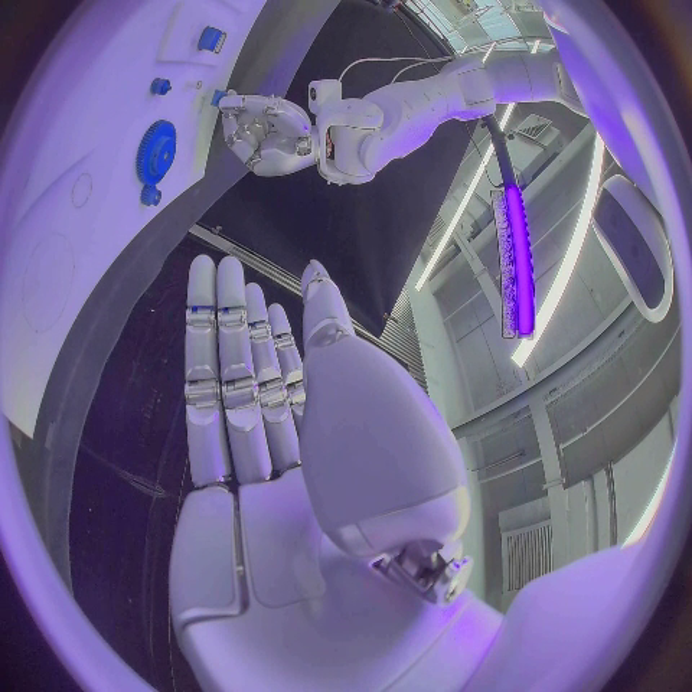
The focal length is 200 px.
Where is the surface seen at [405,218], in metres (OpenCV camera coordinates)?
(0.436, -0.677, 1.153)

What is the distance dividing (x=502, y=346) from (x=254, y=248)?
287.8 centimetres

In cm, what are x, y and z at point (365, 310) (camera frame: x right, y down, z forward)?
(17.9, -19.8, 137.3)

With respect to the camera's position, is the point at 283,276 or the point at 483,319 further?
the point at 483,319

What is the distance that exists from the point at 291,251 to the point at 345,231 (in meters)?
0.33

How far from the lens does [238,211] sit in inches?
33.15

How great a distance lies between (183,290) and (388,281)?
122.7 centimetres

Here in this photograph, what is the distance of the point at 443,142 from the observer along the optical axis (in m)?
0.94

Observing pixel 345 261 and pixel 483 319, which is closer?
pixel 345 261

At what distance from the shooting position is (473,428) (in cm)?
162.3

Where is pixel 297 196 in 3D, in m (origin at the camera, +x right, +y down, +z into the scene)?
(-0.225, -0.632, 0.909)

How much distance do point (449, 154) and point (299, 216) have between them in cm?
110.9

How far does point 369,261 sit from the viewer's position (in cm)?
122.1

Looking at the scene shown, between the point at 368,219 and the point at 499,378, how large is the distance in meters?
2.26

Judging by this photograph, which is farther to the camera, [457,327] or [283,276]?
[457,327]

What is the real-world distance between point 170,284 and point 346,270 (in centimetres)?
96.2

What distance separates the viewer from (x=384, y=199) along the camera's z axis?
3.453ft

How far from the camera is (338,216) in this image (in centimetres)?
102.8

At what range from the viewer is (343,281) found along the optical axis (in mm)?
1224

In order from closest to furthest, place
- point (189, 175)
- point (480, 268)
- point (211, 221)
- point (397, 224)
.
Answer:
point (189, 175) → point (211, 221) → point (397, 224) → point (480, 268)

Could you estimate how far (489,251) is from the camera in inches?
91.29

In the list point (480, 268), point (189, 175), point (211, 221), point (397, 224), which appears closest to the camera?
point (189, 175)

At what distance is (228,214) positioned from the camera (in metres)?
0.83
